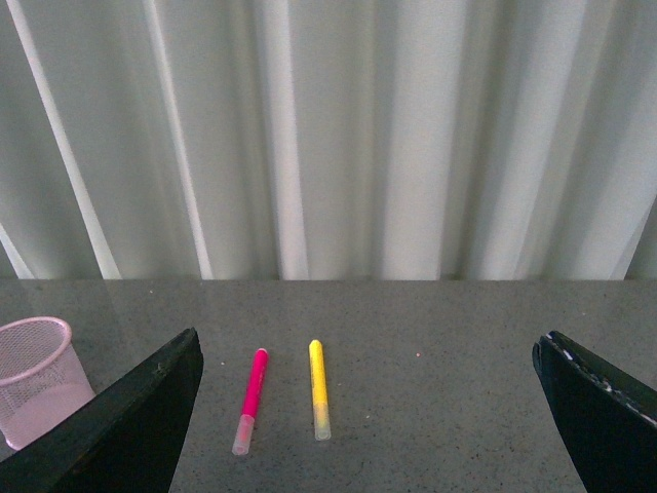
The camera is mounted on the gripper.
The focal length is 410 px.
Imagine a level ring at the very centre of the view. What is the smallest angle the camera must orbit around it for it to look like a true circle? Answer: roughly 62°
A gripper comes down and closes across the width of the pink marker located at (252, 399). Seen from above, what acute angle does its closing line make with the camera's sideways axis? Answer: roughly 2°
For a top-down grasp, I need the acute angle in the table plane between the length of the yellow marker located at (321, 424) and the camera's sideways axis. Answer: roughly 85°
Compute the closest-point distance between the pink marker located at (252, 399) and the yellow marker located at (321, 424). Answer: roughly 50mm
